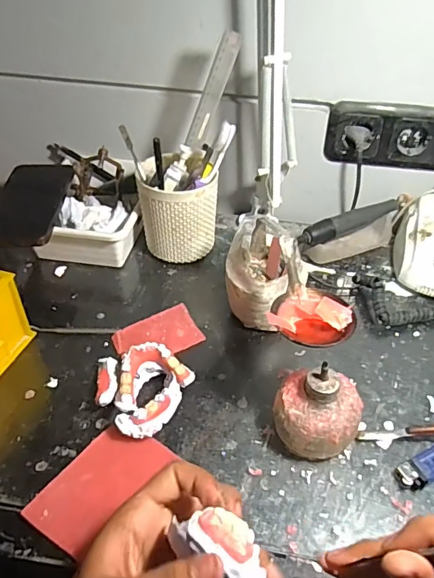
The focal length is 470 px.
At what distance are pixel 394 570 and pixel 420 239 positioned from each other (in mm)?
416

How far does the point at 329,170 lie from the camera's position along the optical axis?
651 millimetres

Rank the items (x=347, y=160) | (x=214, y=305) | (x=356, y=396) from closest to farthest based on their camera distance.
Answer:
(x=356, y=396) < (x=214, y=305) < (x=347, y=160)

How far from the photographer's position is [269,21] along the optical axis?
1.605 ft

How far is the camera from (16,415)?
1.469 ft

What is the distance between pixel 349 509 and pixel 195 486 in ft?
0.49

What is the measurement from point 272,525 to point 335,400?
0.365ft

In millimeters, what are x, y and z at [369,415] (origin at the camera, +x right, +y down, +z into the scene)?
(147, 122, 443)

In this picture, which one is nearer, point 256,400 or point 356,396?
point 356,396

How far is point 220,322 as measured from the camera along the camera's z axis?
53.4 cm

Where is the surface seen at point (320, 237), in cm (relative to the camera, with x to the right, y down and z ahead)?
(13.3, -6.5, 59.7)

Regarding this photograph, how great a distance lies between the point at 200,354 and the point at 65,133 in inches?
16.23

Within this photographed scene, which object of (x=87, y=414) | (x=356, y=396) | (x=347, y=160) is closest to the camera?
(x=356, y=396)

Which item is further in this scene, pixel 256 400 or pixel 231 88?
pixel 231 88

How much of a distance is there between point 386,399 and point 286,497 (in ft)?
0.48

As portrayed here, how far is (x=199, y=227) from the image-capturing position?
0.58m

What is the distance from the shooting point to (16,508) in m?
0.38

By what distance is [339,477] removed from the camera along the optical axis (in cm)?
39.8

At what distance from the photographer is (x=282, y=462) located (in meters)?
0.41

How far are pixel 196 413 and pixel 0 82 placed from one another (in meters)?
0.54

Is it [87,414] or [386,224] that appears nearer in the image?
[87,414]

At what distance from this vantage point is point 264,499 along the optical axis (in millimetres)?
384

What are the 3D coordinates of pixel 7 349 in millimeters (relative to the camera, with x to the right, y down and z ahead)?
(-209, 60, 483)
